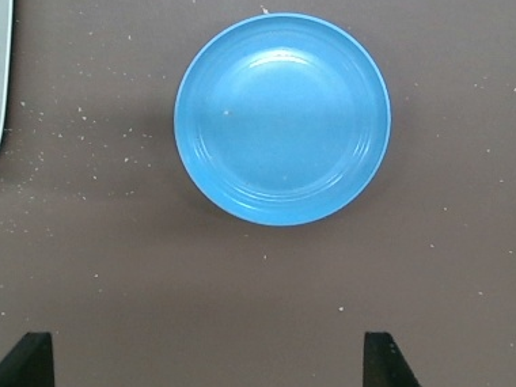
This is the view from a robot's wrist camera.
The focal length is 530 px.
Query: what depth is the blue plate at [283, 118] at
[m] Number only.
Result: 0.499
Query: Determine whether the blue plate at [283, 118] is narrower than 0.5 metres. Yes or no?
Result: yes
